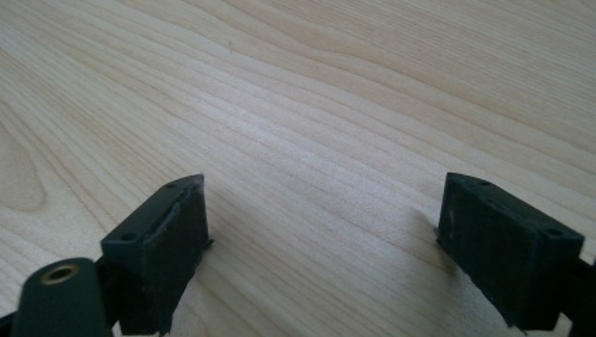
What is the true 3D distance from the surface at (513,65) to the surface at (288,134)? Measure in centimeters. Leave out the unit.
11.5
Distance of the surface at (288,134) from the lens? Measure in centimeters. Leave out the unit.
12.5
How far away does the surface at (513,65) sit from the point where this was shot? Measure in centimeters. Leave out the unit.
14.6
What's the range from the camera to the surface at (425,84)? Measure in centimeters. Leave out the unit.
13.9
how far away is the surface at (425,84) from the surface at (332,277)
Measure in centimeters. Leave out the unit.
9.6
